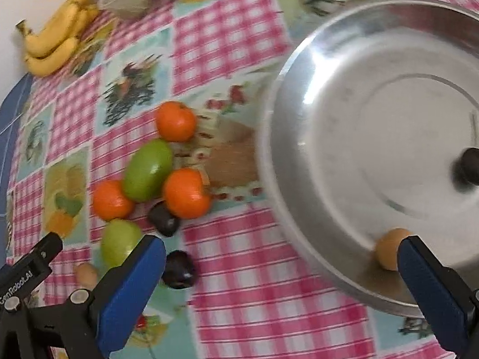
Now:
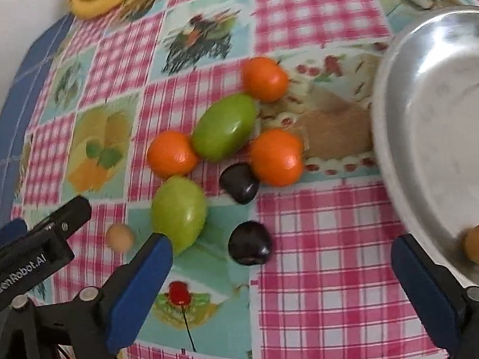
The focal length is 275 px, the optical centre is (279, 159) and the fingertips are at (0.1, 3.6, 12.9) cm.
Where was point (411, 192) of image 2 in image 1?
[308, 209]
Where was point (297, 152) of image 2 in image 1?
[198, 186]
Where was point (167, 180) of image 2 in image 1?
[109, 223]
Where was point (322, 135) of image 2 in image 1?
[229, 164]
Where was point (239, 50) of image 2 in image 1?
[161, 94]
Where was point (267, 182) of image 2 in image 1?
[181, 215]
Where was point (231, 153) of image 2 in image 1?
[154, 194]
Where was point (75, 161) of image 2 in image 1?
[48, 213]
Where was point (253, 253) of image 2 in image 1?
[179, 278]
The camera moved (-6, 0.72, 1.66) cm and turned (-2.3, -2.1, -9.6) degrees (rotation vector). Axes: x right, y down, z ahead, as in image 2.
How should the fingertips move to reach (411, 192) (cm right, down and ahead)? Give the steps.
In image 1: (308, 209)
Lens distortion: too large to triangulate
Estimated depth ≈ 15.4 cm
Right of the camera ≈ 8.1 cm
Down from the camera ≈ 2.0 cm
From the fingertips = (right, down, depth) − fingertips = (8.1, 2.0, 15.4) − (0.1, 3.6, 12.9) = (8.0, -1.6, 2.5) cm
Between the fingers? no
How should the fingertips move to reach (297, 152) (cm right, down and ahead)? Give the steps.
In image 1: (198, 186)
Lens distortion: small
Without the rotation = (198, 186) rotated by (2.3, 2.1, 9.6) degrees = (207, 162)
Shift in x = 207 − 297 = -90 px
Pixels from centre = 207 − 279 = -72 px
Depth = (focal length × move right − pixels from centre × move ahead) / shift = (275 × (-6) − (-72) × 1.66) / (-90) = (-1650 − (-119.52)) / (-90) = -1530.48 / (-90) = 17.0 cm
Right of the camera = (x − centre x) × depth / focal length = (297 − 279) × 17.0 / 275 = 1.1 cm
Down from the camera = (y − centre y) × depth / focal length = (152 − 159) × 17.0 / 275 = -0.4 cm
From the fingertips = (right, down, depth) − fingertips = (1.1, -0.4, 17.0) − (0.1, 3.6, 12.9) = (1.0, -4.0, 4.1) cm
Between the fingers? no
